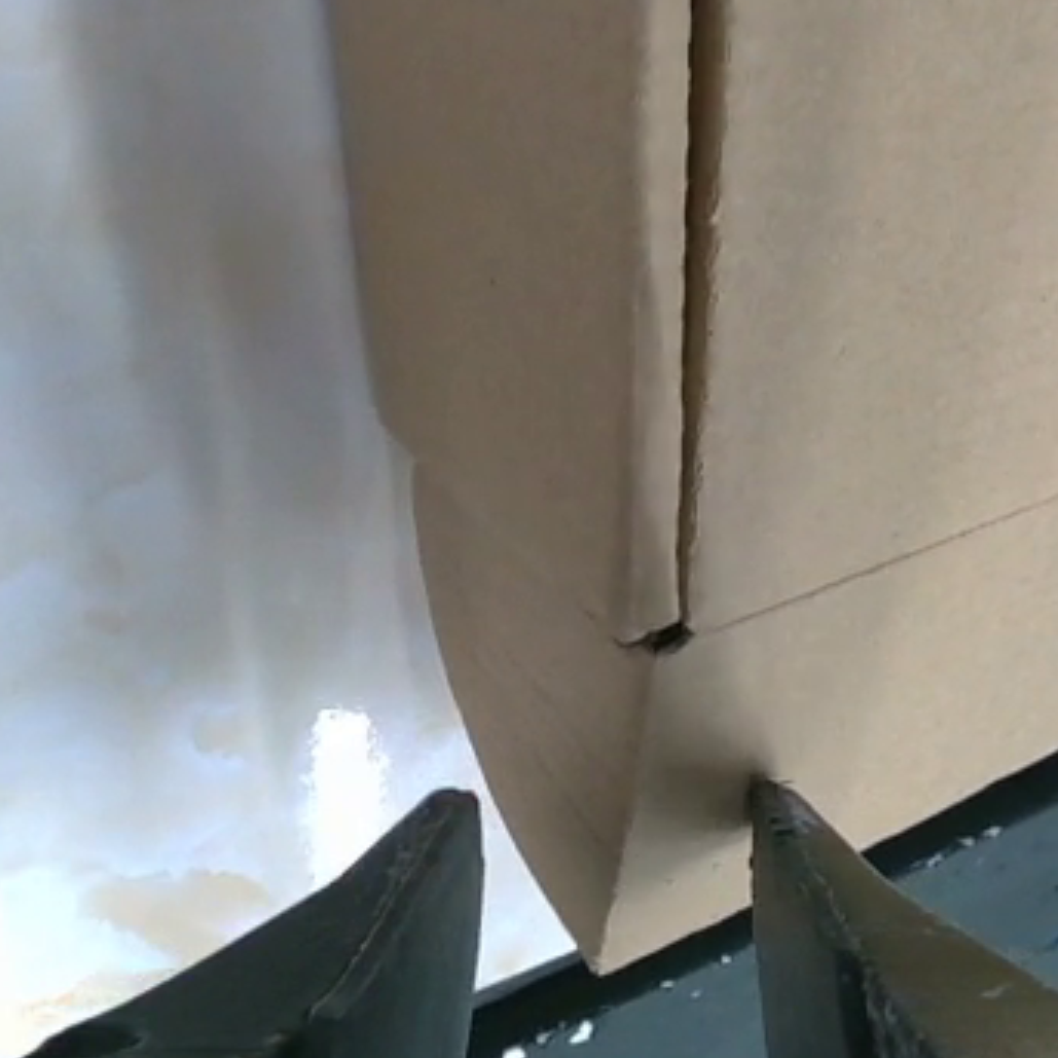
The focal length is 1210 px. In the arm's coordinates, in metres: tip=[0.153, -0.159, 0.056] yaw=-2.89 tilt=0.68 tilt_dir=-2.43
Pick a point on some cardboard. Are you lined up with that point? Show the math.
Cardboard: at (914, 334)
Where the gripper would land if it went straight down: (612, 817)
Offset right in the picture ~ 0.024 m
Offset up in the picture ~ 0.061 m
Picture right, in the arm's axes = (cos(yaw), sin(yaw)) = (cos(-2.89), sin(-2.89)) = (-0.969, -0.249)
Picture up, in the arm's axes = (-sin(yaw), cos(yaw)) = (0.249, -0.969)
Move = offset right * picture right + offset up * picture up = 0.024 * (-0.969, -0.249) + 0.061 * (0.249, -0.969) = (-0.008, -0.065) m
New position = tip + move = (0.153, -0.159) + (-0.008, -0.065) = (0.145, -0.224) m
Length of the move = sqrt((-0.008)**2 + (-0.065)**2) = 0.065 m
Lined up (within 0.02 m)? 0.065 >= 0.02, so no
